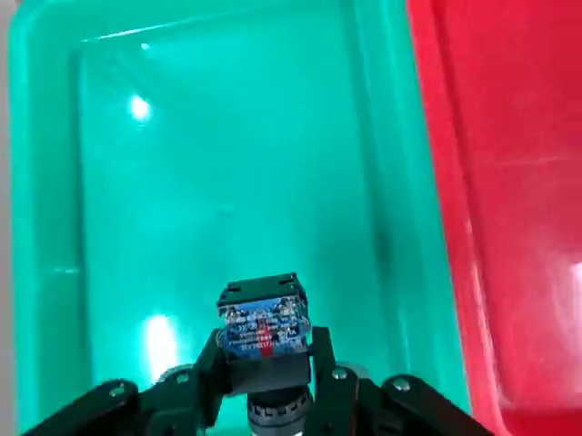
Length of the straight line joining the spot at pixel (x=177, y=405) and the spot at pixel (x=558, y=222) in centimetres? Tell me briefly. Just about 23.8 centimetres.
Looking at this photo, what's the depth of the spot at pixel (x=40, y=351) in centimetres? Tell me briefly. About 21.9 centimetres.
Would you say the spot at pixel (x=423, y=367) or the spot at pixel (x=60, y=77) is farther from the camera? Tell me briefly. The spot at pixel (x=60, y=77) lies farther out.
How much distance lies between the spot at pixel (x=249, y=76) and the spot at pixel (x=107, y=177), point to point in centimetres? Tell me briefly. Close to 12.5 centimetres.
